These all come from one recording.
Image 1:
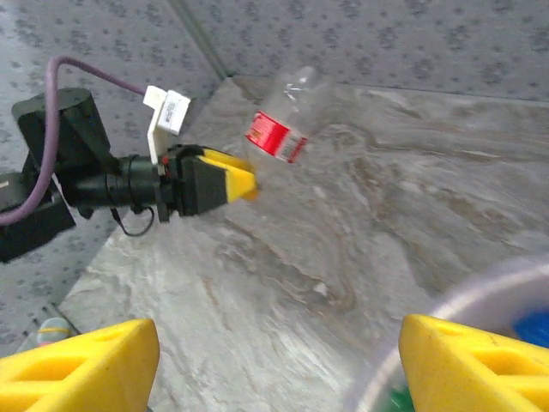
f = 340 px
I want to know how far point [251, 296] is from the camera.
I'd estimate 22.0 inches.
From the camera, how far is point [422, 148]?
I'd estimate 22.5 inches.
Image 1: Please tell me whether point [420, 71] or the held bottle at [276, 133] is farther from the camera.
The farther one is point [420, 71].
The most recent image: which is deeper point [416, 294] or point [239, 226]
Point [239, 226] is further away.
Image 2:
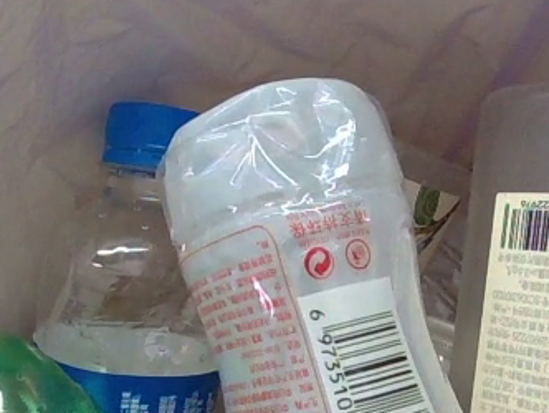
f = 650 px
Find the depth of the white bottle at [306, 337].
Looks like 5.2 inches.
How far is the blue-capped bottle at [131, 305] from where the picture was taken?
It's about 6.7 inches away.
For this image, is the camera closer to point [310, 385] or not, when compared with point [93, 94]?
yep
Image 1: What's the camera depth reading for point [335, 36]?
Depth: 25.6 inches.
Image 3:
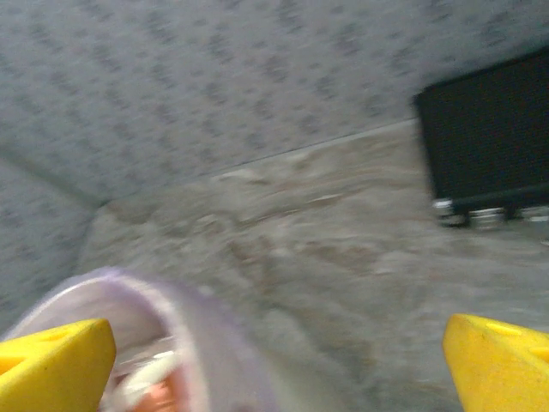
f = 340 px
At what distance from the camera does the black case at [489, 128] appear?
Close to 15.8 inches.
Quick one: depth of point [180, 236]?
26.8 inches.
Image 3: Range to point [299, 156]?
Point [299, 156] sits about 24.7 inches away.
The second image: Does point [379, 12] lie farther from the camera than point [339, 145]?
yep
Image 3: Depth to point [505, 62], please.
About 17.1 inches.
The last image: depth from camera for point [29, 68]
It's about 21.8 inches away.
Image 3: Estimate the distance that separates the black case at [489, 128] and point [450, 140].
I get 1.7 inches.
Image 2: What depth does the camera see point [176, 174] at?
About 5.8 inches from the camera.
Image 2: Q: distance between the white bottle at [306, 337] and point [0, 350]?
Roughly 2.6 inches.
